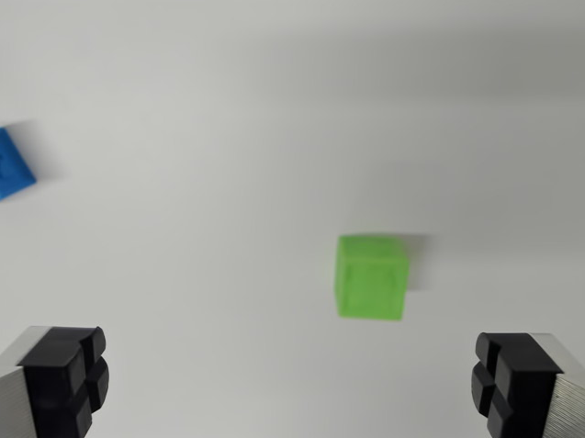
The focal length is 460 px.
how far is it the blue cube at pixel 13,165 to the bright green cube at pixel 371,276
Measure in mm. A rough figure will do.
=> 309
What's the extra depth of the point at 328,404 beyond the blue cube at pixel 13,165 (mm)? A rough figure will do.
=> 84
Say the depth of the bright green cube at pixel 371,276. Measure in mm. A rough figure will do.
=> 378
Say how far the point at 569,162 is from the point at 298,310. Measure in mm. A rough figure will do.
=> 273
From this vantage point, how far off is the point at 454,398 (mm)? A rough figure will do.
=> 470
